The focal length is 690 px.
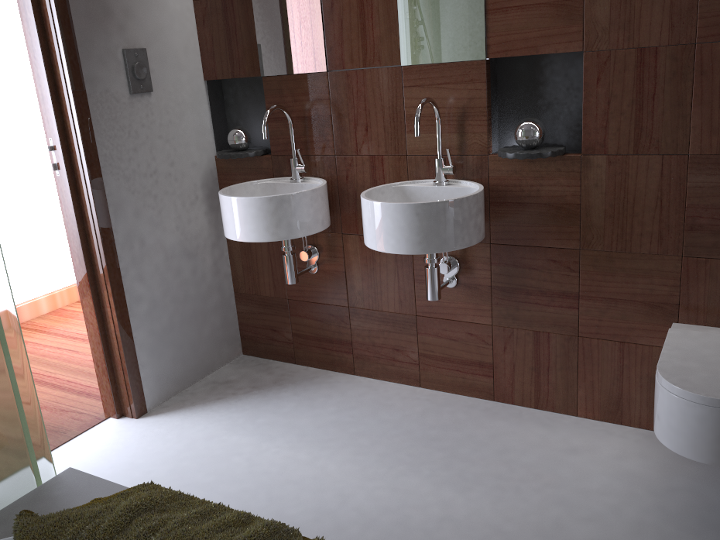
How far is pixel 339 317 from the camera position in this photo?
293 centimetres

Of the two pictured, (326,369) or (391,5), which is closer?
(391,5)

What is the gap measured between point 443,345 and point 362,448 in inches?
21.3

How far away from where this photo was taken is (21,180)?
3.94m

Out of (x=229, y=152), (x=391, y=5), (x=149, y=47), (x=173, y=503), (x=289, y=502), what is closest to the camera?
(x=173, y=503)

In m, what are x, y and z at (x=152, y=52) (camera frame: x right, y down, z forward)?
(-0.81, -0.85, 2.68)

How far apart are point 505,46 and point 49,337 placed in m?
2.83

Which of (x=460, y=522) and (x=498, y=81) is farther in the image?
(x=498, y=81)

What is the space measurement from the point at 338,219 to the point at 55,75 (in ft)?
3.78

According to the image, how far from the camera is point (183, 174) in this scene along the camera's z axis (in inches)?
113

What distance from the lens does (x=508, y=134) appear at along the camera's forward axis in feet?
8.03

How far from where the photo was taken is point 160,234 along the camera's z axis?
2.79 metres

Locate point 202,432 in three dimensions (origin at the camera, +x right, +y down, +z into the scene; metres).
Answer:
(-0.60, 0.62, 2.61)

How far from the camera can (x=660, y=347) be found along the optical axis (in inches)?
89.6

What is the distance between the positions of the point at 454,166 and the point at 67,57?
1.38 metres

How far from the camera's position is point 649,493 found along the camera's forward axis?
80.7 inches

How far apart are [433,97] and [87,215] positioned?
1331 mm

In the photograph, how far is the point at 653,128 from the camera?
2.09 m

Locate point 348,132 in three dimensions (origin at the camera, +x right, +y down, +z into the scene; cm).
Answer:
(-4, -53, 264)

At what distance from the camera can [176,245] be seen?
287cm

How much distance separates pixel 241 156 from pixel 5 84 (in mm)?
1861

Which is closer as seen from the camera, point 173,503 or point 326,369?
point 173,503

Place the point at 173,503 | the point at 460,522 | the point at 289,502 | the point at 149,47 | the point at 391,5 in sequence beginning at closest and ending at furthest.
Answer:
the point at 173,503 < the point at 460,522 < the point at 289,502 < the point at 391,5 < the point at 149,47
